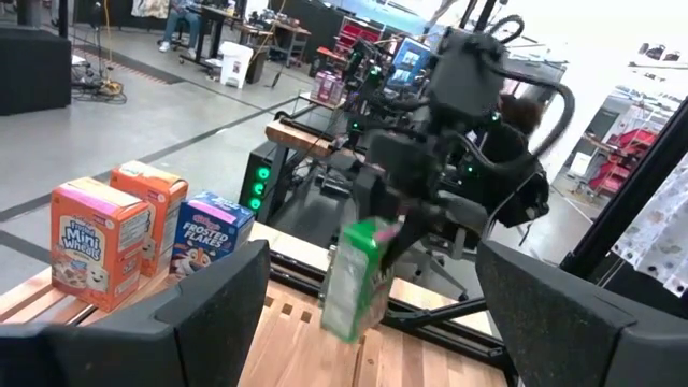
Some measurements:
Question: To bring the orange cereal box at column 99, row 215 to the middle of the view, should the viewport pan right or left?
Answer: left

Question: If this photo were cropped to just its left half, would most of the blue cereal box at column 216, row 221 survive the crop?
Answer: yes

